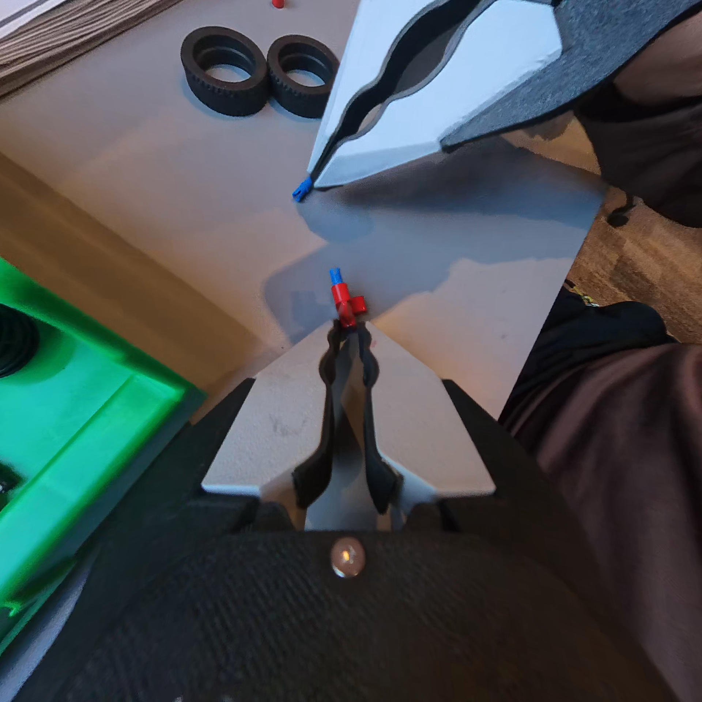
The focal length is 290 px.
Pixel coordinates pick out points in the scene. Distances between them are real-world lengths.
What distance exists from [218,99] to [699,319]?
1.863 m

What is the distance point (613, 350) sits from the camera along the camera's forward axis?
0.880 ft

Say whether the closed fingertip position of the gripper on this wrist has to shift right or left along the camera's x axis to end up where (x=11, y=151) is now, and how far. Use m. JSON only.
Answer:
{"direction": "left", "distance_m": 0.156}

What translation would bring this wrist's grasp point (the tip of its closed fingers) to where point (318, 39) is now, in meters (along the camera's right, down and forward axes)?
(-0.021, -0.186, 0.038)

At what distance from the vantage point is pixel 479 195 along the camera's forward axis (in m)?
0.196

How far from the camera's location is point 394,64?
115 mm

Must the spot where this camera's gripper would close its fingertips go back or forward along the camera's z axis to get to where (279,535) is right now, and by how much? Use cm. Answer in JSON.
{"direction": "back", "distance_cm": 10.0}

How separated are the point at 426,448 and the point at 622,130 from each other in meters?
0.214

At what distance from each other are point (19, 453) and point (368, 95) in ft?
0.651

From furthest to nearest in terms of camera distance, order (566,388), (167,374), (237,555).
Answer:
(566,388) → (167,374) → (237,555)

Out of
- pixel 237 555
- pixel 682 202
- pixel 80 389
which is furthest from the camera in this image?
pixel 682 202

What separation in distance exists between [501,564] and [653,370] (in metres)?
0.247

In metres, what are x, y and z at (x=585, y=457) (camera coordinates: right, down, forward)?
(0.159, 0.072, 0.200)

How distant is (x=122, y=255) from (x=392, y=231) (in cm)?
13.9

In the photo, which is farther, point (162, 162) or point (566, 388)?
point (566, 388)

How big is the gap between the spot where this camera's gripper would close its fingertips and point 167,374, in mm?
92

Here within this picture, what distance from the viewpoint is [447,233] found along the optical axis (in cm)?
18.4

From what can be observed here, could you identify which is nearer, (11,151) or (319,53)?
(11,151)

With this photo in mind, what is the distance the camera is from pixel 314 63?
178mm

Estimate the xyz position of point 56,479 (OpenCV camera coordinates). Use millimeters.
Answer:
(-76, 33, 76)

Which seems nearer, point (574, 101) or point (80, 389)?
point (574, 101)

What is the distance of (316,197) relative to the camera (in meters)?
0.168

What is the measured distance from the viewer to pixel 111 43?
15.7 centimetres

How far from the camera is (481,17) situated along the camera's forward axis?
0.096m

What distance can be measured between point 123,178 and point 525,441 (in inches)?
12.27

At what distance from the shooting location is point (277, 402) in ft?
0.284

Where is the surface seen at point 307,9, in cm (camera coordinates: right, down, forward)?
(-2.9, -22.4, 19.3)
